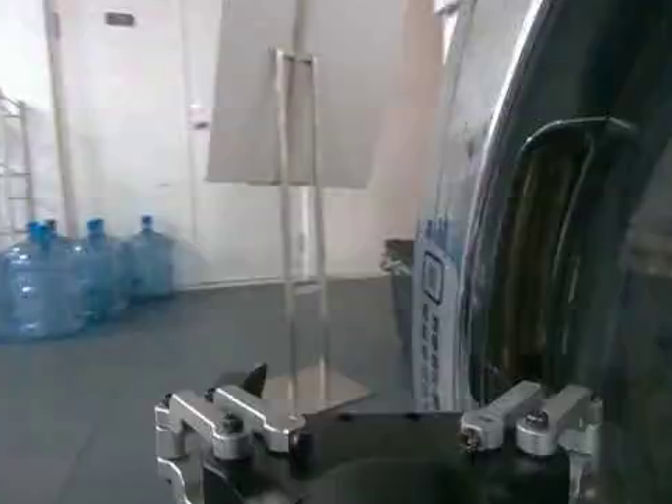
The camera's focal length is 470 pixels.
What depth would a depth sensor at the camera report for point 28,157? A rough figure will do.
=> 8 feet
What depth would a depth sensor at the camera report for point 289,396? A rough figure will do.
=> 5 feet
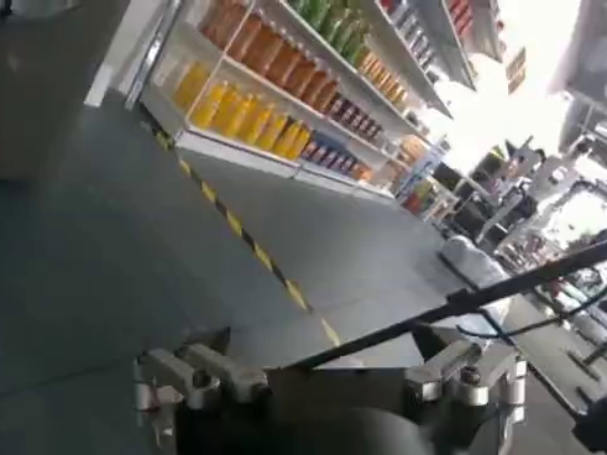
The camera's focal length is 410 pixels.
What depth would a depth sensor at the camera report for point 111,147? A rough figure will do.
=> 5 feet
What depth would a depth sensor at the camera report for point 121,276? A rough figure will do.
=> 3 feet
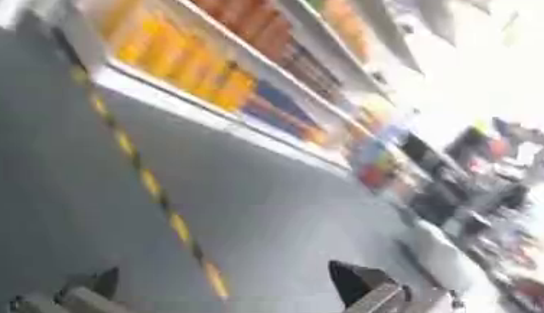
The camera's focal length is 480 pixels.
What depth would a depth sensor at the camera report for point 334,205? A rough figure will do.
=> 10 feet
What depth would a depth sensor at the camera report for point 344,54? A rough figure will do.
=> 9 feet
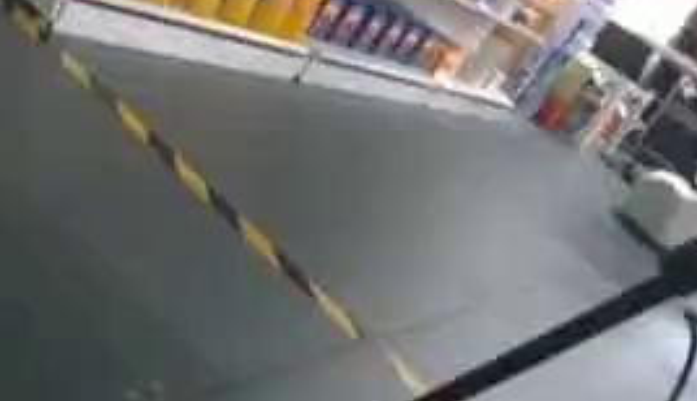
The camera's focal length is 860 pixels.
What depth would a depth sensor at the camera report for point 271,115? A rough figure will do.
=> 7 feet
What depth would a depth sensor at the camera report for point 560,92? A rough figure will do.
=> 15 feet
